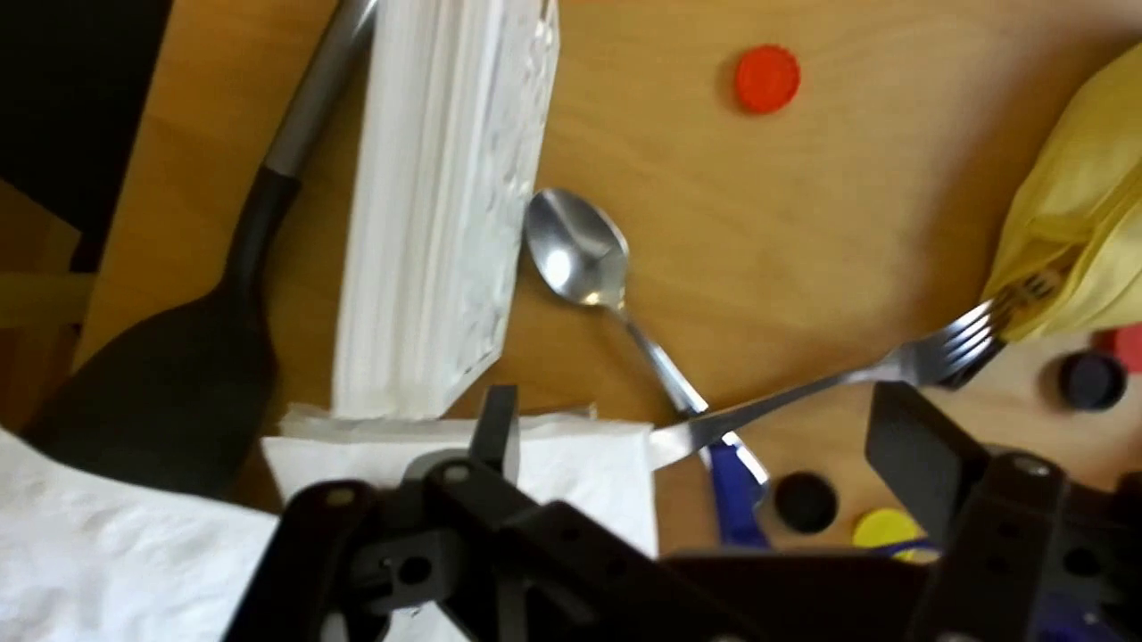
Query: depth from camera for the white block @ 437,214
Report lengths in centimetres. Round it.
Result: 17 centimetres
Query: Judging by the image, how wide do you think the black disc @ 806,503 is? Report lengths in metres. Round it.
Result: 0.03 metres
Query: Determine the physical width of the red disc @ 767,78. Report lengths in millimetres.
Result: 33 millimetres
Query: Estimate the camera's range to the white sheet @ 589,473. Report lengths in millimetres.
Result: 260 millimetres
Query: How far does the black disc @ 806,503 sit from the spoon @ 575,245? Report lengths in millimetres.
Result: 178 millimetres
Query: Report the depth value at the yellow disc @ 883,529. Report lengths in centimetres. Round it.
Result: 34 centimetres
